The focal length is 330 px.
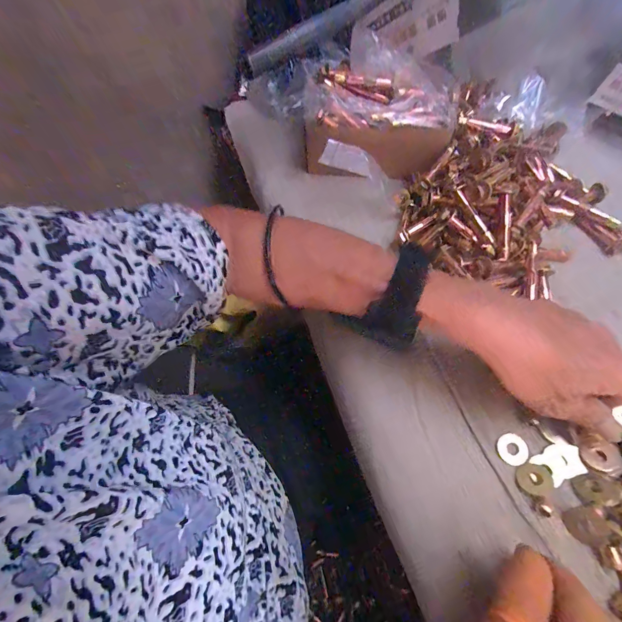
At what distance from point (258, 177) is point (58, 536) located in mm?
451

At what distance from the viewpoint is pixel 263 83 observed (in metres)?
0.376

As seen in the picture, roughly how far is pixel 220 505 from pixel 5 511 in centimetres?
12.2

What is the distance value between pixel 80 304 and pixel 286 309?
0.125m

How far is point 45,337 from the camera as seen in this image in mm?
149

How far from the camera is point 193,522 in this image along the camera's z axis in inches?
8.01

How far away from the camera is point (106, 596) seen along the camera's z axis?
0.150 m

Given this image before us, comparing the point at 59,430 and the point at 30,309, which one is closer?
the point at 30,309

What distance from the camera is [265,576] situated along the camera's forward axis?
255 millimetres

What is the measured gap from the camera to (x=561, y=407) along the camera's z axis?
20.5cm

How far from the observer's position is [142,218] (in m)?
0.194

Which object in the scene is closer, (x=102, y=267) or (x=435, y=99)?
(x=102, y=267)

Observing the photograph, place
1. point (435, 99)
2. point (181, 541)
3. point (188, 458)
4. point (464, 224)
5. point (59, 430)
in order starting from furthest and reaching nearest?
point (435, 99)
point (464, 224)
point (188, 458)
point (181, 541)
point (59, 430)

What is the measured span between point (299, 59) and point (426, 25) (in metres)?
0.137

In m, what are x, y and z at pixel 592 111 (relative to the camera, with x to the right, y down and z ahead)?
(0.332, -0.235, 0.387)

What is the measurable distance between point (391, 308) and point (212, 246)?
0.430 feet

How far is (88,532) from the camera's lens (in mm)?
157

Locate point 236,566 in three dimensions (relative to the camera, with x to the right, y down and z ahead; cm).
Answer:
(-5.0, 17.1, 22.0)

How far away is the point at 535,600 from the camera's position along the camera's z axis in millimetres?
161

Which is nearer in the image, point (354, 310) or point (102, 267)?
point (102, 267)

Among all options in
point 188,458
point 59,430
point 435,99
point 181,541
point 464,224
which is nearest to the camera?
point 59,430

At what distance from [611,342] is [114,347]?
300 millimetres

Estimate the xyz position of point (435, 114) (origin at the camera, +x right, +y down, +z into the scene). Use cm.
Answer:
(12.3, -19.5, 32.6)
